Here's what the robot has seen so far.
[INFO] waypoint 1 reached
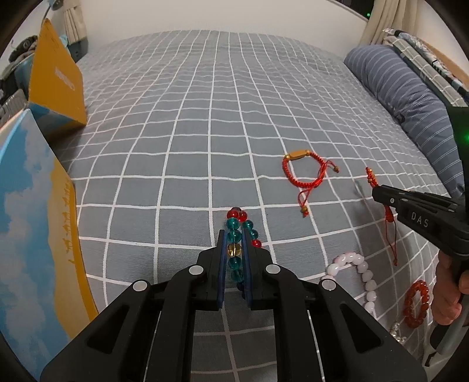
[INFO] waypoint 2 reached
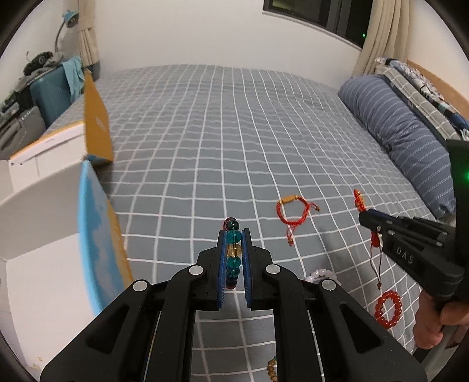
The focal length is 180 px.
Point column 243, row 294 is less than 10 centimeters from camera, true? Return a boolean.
false
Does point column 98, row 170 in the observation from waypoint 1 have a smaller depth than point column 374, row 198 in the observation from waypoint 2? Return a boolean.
true
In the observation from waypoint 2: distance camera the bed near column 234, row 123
48.6 centimeters
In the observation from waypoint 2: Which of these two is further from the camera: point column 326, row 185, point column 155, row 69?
point column 155, row 69
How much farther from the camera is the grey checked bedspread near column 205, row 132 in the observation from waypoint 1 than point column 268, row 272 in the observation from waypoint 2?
15.7 centimeters
